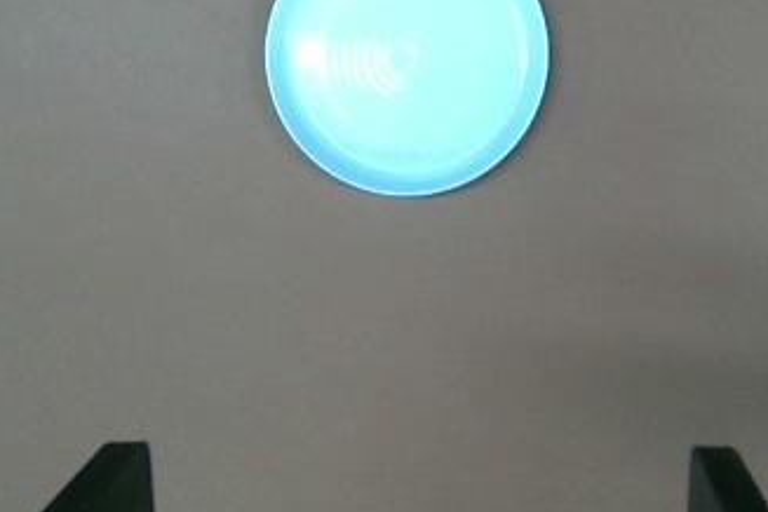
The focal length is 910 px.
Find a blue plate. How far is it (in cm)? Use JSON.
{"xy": [409, 31], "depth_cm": 60.8}
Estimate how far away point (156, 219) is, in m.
0.613
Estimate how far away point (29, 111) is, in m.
0.612
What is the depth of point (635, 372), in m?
0.614
